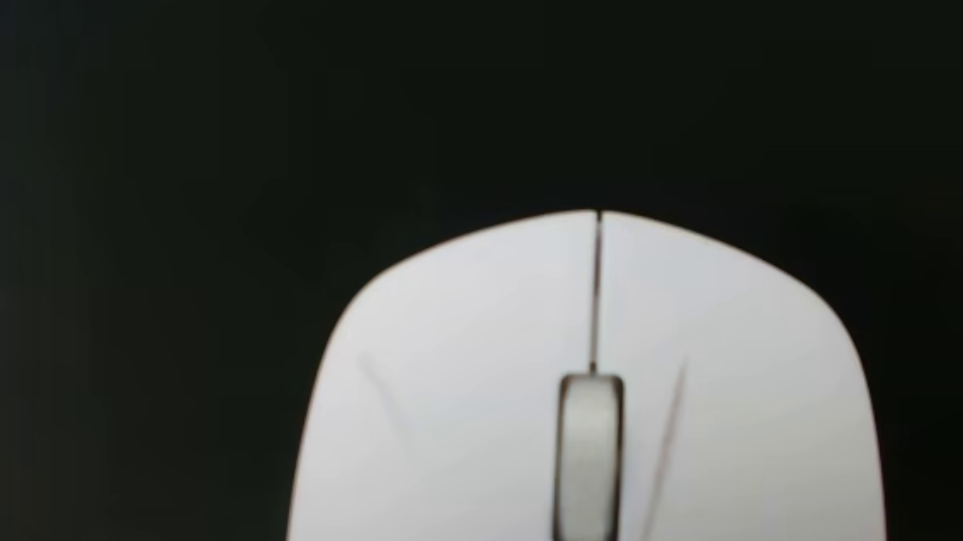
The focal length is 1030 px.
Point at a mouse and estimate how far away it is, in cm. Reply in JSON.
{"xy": [587, 526], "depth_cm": 10.3}
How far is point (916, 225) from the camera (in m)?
0.145
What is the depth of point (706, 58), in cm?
14.5
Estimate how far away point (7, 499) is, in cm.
16.2
